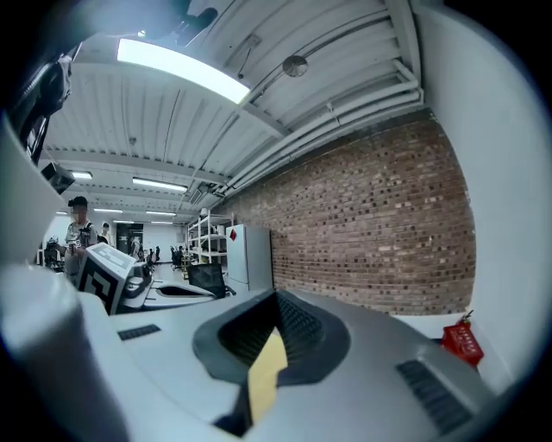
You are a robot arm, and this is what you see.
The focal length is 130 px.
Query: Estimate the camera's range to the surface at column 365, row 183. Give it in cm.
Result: around 122.0 cm
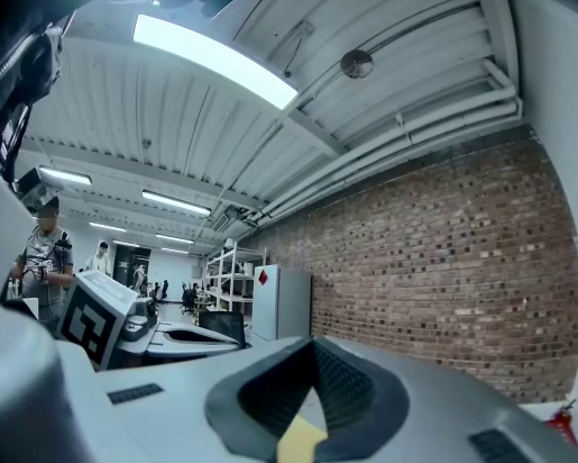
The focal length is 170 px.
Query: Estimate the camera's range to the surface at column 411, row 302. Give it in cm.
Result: around 106.7 cm
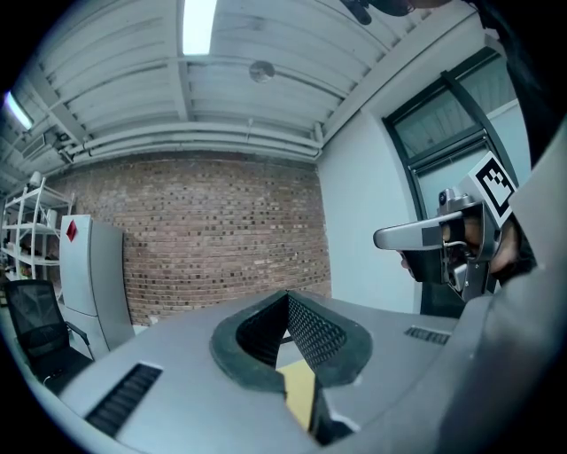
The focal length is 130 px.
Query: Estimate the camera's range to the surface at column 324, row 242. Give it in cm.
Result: around 181.2 cm
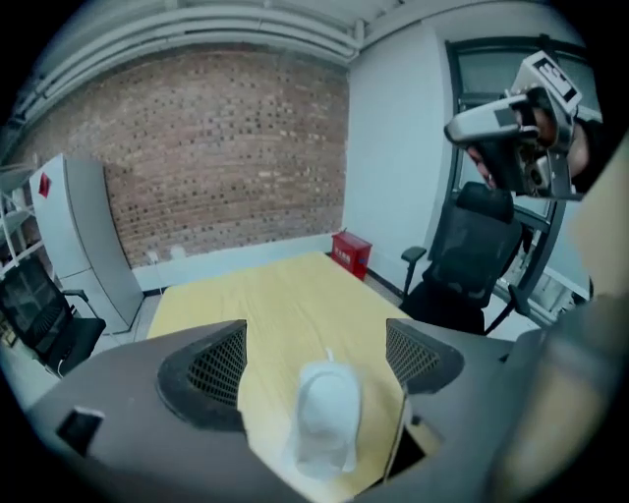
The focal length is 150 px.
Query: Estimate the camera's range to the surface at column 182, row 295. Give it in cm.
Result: around 34.3 cm
